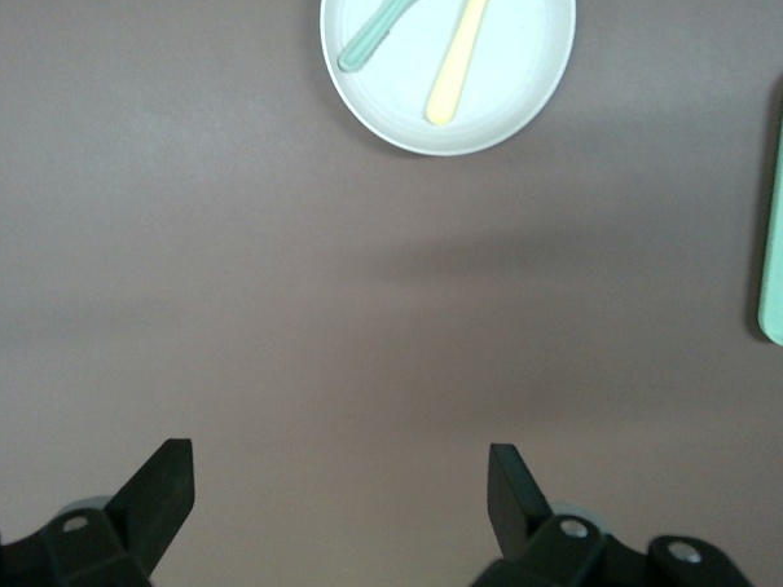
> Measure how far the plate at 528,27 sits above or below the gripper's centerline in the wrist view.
251 mm up
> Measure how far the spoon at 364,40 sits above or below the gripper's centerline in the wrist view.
237 mm up
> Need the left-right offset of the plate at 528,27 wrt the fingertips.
139 mm right
